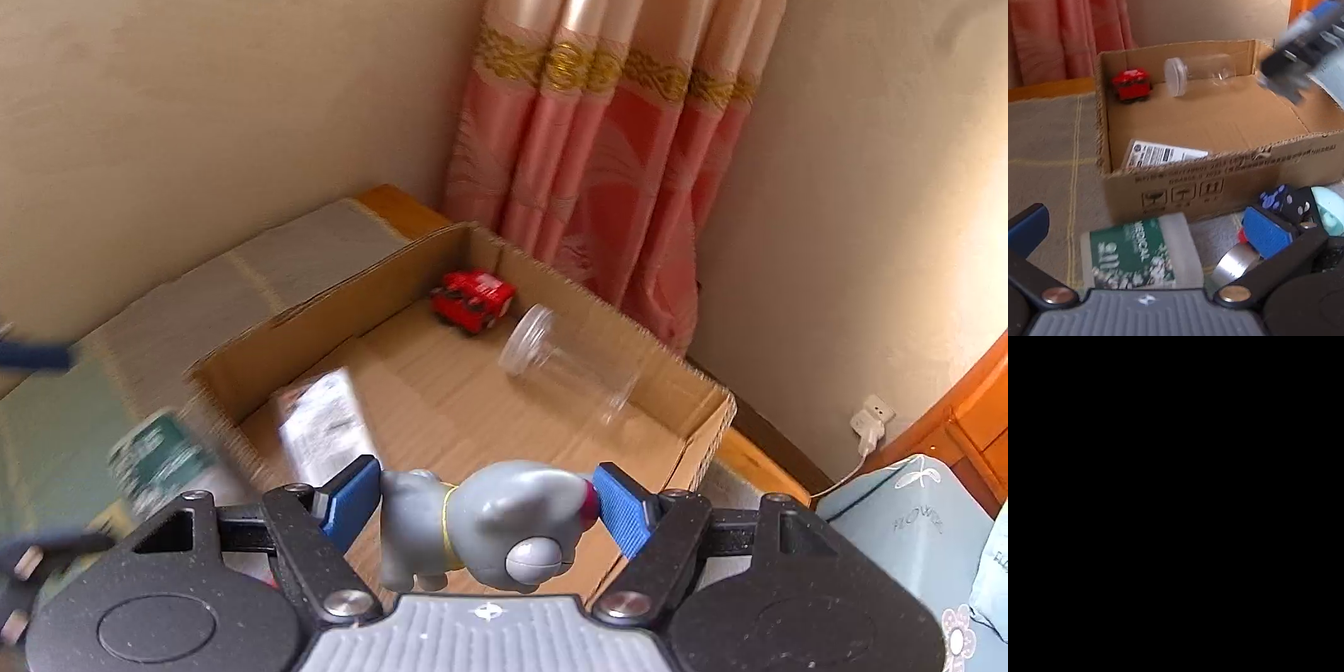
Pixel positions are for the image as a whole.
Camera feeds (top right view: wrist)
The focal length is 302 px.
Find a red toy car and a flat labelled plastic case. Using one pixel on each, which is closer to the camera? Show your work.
Red toy car: at (1132, 84), depth: about 39.5 cm
Flat labelled plastic case: at (1163, 154), depth: about 30.3 cm
Depths: 30.3 < 39.5
Answer: flat labelled plastic case
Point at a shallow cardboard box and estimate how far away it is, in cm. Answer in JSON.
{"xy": [1230, 182], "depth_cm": 24.3}
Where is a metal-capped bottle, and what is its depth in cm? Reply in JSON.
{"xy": [1235, 264], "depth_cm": 19.2}
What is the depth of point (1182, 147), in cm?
32.4
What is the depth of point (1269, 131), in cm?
34.2
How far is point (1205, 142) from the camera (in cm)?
33.0
